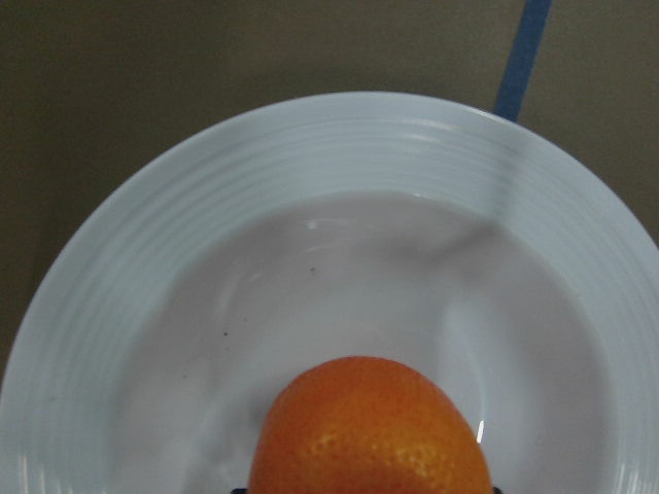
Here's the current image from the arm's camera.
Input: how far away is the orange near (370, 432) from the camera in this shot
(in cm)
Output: 11.3 cm
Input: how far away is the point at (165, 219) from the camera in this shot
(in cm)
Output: 13.6 cm
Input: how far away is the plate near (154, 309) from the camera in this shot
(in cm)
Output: 14.3 cm
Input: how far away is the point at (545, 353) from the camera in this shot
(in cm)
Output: 16.1 cm
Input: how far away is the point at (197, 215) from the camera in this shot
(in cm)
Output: 13.9 cm
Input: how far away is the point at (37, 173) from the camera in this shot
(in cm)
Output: 16.3 cm
